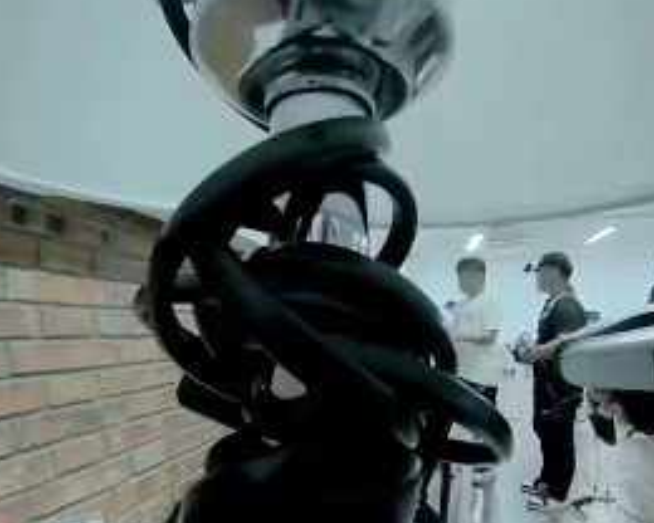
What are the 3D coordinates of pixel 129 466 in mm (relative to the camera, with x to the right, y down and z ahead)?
(-394, 399, 620)

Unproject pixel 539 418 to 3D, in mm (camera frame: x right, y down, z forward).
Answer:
(1319, 899, 2045)

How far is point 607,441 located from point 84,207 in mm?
2793

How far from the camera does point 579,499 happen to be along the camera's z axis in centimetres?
189.1

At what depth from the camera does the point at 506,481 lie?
238.5cm

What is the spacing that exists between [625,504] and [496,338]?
1.450 meters

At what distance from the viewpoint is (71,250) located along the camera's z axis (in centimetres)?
59.5

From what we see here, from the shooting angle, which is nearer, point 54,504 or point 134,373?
point 54,504

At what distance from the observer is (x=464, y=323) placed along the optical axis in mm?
2861

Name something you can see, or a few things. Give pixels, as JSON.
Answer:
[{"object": "cord", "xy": [308, 330]}]

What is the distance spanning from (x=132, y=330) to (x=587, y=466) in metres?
3.096

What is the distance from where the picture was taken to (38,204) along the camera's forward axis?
0.537 m

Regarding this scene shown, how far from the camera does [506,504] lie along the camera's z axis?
204.0 cm

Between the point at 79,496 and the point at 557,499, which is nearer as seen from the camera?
the point at 79,496

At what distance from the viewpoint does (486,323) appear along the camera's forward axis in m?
2.794

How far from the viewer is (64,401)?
0.515 m

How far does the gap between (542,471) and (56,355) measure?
2.768 metres
